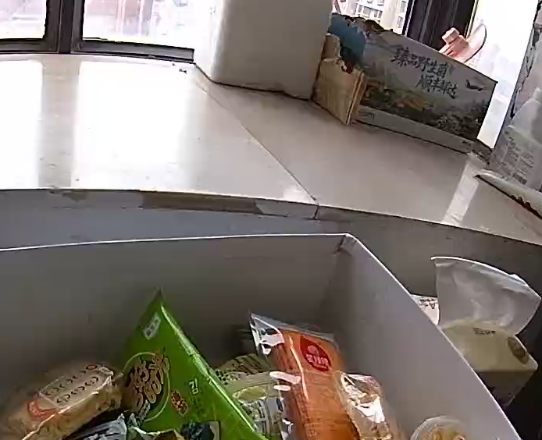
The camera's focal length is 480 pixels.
Ranking the spot at pixel column 31, row 291 and the spot at pixel column 443, row 69 by depth, the farther comes out as the spot at pixel column 443, row 69.
The camera depth at the spot at pixel column 22, row 186 is 29.1 centimeters.
The camera is separated from the spot at pixel column 334, row 86 by 69.8 centimeters.
From the viewpoint of this photo, the spot at pixel column 494, row 157 is 78.2 centimeters away.
